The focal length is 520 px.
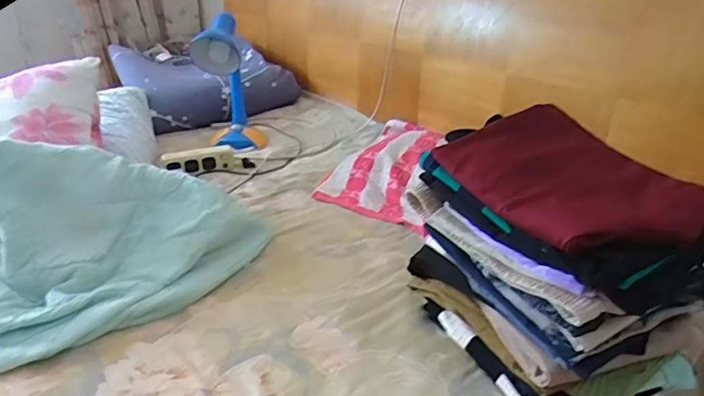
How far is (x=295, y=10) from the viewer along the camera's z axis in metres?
1.721

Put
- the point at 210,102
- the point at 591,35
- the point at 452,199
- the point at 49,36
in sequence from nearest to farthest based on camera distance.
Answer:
the point at 452,199, the point at 591,35, the point at 210,102, the point at 49,36

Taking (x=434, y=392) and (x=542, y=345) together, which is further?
(x=434, y=392)

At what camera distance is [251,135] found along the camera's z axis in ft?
4.843

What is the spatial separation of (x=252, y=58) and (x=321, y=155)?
1.803 ft

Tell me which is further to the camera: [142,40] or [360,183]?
[142,40]

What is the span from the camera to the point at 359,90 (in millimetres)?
1535

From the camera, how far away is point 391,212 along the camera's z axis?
44.62 inches

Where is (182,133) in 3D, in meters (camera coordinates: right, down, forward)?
(-0.497, -0.188, 1.531)

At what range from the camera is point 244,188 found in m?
1.233

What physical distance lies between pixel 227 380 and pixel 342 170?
25.14 inches

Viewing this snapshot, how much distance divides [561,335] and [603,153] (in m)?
0.249

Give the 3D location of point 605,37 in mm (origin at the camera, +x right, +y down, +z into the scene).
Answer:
(470, -298, 962)

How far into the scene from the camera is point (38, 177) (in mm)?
860

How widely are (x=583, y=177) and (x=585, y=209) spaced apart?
0.054 metres

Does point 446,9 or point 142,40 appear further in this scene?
point 142,40

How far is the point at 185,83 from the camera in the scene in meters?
1.531

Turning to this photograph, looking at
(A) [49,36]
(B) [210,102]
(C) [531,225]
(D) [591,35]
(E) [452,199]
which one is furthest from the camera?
(A) [49,36]

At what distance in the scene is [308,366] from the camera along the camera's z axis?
742 mm

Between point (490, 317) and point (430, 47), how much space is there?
0.806 meters

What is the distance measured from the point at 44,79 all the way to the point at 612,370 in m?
1.158

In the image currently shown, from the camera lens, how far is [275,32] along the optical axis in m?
1.849

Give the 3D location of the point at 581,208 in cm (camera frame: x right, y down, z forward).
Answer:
(25.7, 1.2, 58.4)
